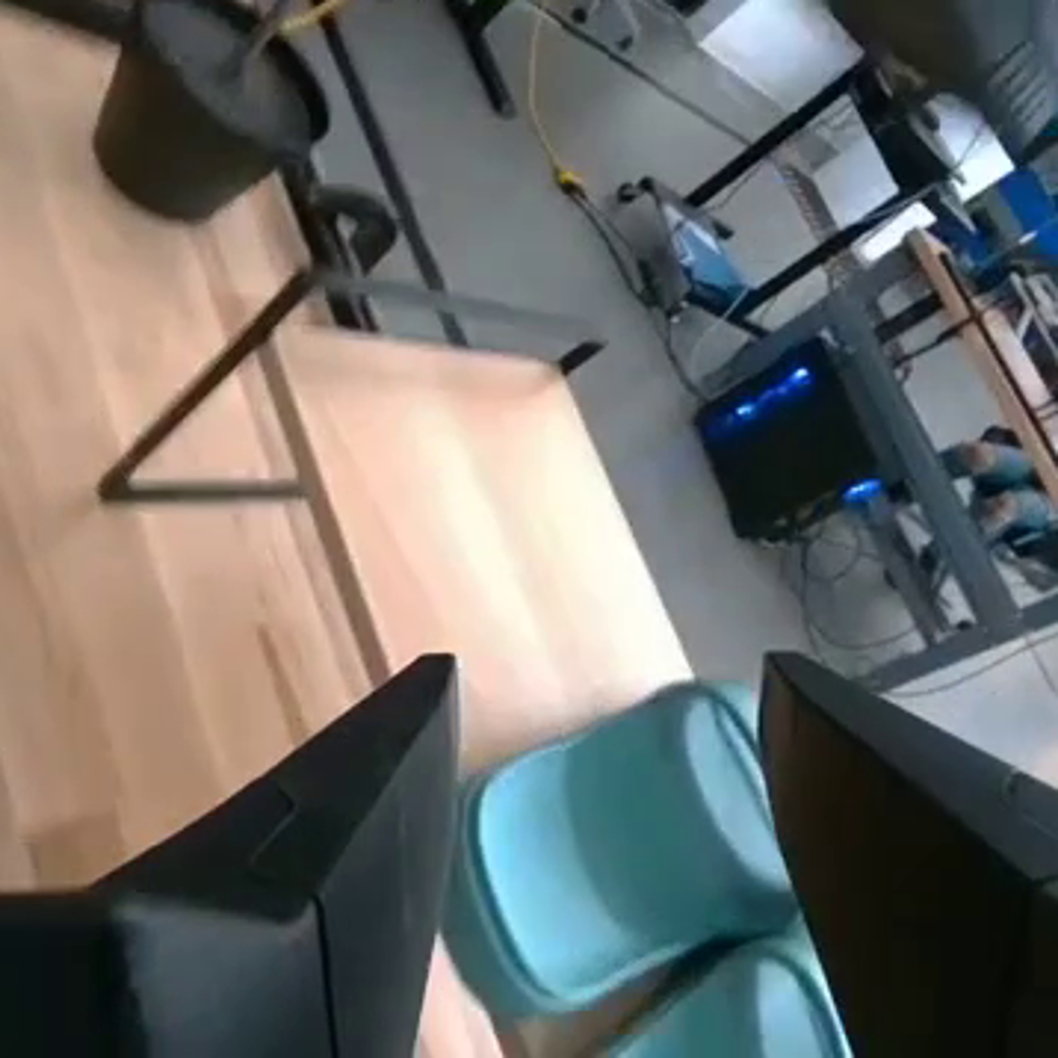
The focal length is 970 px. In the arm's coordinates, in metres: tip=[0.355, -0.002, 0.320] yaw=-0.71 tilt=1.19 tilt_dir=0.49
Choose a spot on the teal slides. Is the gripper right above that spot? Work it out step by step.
Teal slides: at (648, 852)
Where the gripper would land: left of the picture
Gap right in the picture ≈ 0.186 m
Gap up in the picture ≈ 0.072 m
Picture right, in the arm's axes = (cos(yaw), sin(yaw)) = (cos(-0.71), sin(-0.71)) = (0.758, -0.652)
Picture up, in the arm's axes = (-sin(yaw), cos(yaw)) = (0.652, 0.758)
Move = gap right · picture right + gap up · picture up = 0.186 · (0.758, -0.652) + 0.072 · (0.652, 0.758) = (0.188, -0.067) m
Goal = tip + move = (0.355, -0.002) + (0.188, -0.067) = (0.543, -0.069) m
Length of the move = √(0.188² + (-0.067)²) = 0.200 m
Lined up (within 0.02 m)? 0.200 ≥ 0.02, so no
